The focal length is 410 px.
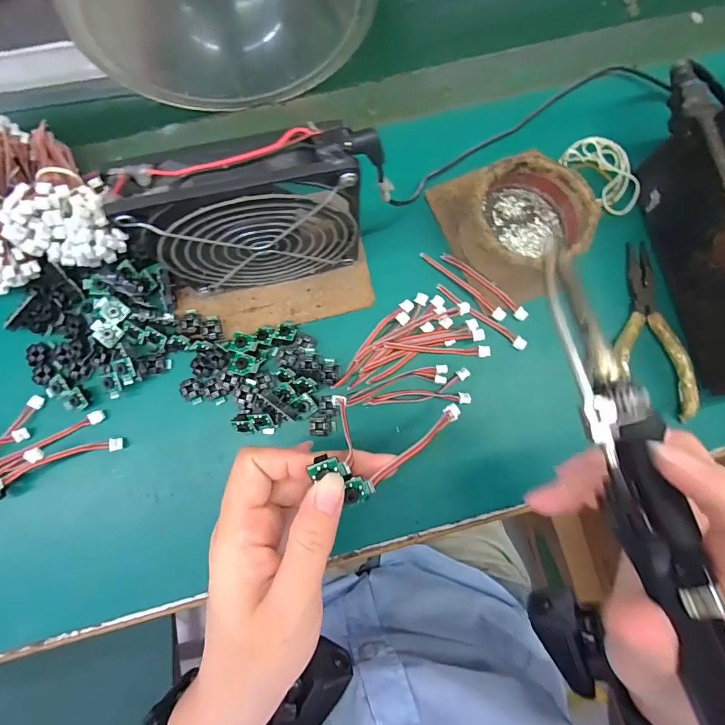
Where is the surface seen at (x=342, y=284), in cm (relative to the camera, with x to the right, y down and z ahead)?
(-1.5, -5.9, 30.3)

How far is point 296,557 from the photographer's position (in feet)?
0.57

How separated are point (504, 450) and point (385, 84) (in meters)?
0.30

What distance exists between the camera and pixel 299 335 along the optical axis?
29.2 cm

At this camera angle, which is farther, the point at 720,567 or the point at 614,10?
the point at 614,10

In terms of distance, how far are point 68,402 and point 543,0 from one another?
1.671 feet

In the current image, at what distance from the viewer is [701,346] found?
0.29m

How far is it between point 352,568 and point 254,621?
0.861 feet

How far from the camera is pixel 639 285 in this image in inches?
11.89

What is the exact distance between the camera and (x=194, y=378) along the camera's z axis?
285 mm

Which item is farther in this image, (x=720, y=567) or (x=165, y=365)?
(x=165, y=365)

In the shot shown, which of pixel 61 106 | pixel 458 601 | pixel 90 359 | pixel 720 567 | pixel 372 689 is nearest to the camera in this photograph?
pixel 720 567

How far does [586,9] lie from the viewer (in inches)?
13.84

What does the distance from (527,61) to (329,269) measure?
0.788 feet

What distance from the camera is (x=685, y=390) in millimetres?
290

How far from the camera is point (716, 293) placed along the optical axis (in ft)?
0.89

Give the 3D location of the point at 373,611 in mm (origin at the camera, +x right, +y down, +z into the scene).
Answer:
(9, 216, 359)

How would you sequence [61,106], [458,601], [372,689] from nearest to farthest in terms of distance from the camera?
[372,689] → [61,106] → [458,601]

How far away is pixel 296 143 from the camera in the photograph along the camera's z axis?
18.5cm

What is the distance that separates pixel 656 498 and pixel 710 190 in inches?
8.88

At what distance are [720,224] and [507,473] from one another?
0.21 m

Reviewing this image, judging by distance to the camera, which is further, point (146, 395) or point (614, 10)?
point (614, 10)

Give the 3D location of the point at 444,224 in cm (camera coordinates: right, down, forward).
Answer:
(6.2, -10.6, 30.8)
